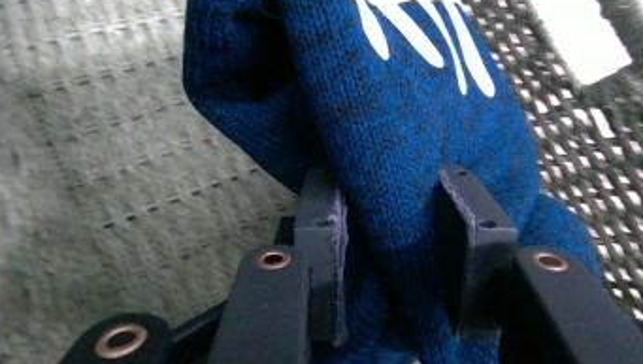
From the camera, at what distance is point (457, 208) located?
0.263 feet

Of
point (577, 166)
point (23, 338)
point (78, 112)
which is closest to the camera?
point (23, 338)

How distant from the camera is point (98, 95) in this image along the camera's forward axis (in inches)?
8.52

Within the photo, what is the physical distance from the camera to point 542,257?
7.0 cm

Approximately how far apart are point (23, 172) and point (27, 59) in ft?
0.194

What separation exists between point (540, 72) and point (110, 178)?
0.241 m

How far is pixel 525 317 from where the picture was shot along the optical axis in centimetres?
6.3

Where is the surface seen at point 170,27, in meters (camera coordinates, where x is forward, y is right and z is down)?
(0.235, -0.085, -0.088)

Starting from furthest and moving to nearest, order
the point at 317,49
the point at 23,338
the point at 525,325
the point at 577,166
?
the point at 577,166, the point at 23,338, the point at 317,49, the point at 525,325

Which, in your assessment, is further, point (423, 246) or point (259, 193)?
point (259, 193)

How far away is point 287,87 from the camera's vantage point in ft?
0.354

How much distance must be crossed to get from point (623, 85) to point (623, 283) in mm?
124

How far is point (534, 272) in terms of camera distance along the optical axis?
0.066 metres

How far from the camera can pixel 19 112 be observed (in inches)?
8.08

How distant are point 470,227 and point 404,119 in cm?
2.9

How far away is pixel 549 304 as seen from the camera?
0.191 ft

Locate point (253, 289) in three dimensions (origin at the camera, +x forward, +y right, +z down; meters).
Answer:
(0.064, -0.010, 0.017)

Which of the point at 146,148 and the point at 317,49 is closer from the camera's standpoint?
the point at 317,49

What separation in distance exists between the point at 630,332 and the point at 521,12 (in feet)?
0.729

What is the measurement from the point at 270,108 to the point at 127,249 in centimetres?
13.5

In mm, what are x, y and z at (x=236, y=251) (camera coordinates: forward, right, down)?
(214, -43, 35)

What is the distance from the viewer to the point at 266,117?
0.341 ft

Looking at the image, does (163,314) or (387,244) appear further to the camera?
(163,314)
